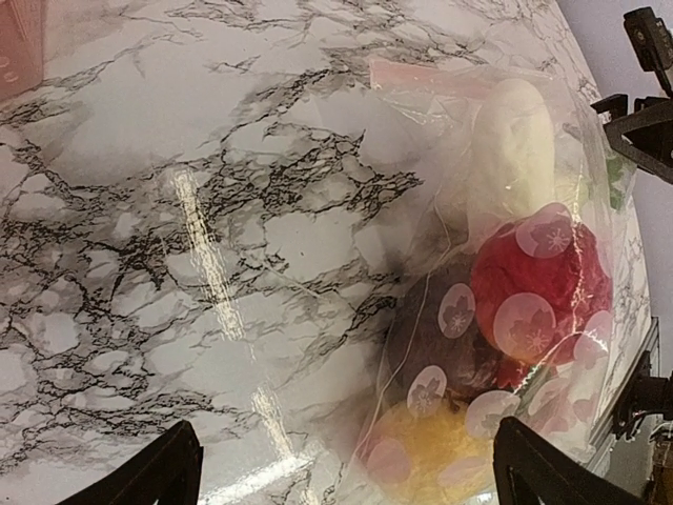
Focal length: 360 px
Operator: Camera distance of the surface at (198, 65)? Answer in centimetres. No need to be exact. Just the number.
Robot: 19
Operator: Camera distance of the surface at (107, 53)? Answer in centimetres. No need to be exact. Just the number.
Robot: 16
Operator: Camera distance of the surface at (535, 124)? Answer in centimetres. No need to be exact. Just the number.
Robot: 17
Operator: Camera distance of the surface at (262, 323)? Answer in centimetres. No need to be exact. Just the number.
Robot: 19
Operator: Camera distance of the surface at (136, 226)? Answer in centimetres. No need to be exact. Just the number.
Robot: 17
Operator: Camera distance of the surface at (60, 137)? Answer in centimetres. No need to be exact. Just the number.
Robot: 15
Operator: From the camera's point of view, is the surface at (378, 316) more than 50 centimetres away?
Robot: No.
